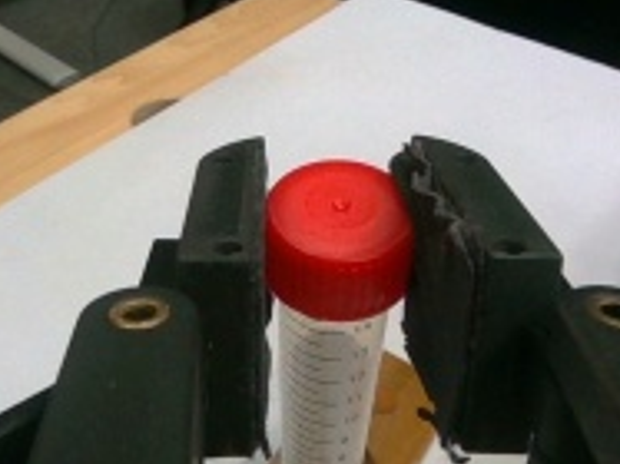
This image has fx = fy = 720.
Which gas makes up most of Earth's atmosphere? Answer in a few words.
Nitrogen gas

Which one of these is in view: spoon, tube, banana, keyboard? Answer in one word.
Tube

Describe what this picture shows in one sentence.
A capped tube with graduation marks stands between the two black jaws of a gripper, above a white surface with a wooden edge behind it.

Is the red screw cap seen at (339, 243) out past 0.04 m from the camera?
Yep

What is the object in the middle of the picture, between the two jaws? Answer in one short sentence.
It is a graduated plastic tube with a red cap.

